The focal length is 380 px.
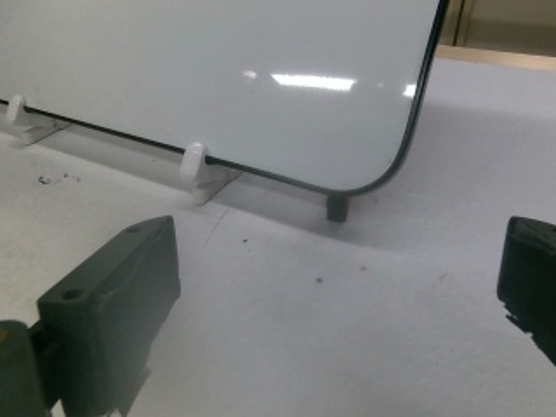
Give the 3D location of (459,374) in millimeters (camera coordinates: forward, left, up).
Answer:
(136, -68, -62)

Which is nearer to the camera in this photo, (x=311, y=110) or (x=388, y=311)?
(x=388, y=311)

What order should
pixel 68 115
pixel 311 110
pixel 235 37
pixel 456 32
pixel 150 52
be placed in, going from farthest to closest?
pixel 456 32, pixel 68 115, pixel 150 52, pixel 235 37, pixel 311 110

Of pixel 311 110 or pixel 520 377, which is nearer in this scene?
pixel 520 377

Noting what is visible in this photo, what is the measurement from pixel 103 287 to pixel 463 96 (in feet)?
1.02

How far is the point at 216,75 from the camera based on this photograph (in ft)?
0.69

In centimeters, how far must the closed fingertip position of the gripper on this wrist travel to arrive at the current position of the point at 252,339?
7.1

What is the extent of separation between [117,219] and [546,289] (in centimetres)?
20.9

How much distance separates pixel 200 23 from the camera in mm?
216

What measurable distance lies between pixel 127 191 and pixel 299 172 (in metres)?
0.12

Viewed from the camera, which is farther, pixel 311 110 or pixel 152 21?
pixel 152 21

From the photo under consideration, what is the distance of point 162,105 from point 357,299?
0.516 ft

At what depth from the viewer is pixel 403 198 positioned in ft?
0.69

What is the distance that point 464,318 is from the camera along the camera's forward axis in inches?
5.98

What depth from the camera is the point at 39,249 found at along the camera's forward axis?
0.691ft

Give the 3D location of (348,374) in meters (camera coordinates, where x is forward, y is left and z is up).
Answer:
(0.141, -0.027, -0.063)

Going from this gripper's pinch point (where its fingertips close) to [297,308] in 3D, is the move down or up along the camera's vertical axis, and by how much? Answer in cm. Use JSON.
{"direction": "down", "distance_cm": 3.7}

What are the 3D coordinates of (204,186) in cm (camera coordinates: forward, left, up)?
(22.1, 4.2, 1.3)

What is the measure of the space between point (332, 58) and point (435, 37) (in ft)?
0.15

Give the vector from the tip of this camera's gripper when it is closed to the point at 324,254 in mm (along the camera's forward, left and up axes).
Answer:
(75, -7, -16)

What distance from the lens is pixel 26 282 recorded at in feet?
0.64

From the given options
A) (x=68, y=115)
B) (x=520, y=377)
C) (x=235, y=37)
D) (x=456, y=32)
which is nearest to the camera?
(x=520, y=377)

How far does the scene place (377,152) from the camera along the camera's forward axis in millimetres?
172

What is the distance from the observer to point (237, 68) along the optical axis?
0.20m

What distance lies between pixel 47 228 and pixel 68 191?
1.31 inches

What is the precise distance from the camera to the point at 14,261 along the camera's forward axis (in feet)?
0.68

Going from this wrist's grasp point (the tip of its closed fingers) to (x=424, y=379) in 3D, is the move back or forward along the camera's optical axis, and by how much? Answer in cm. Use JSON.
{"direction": "forward", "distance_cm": 2.5}
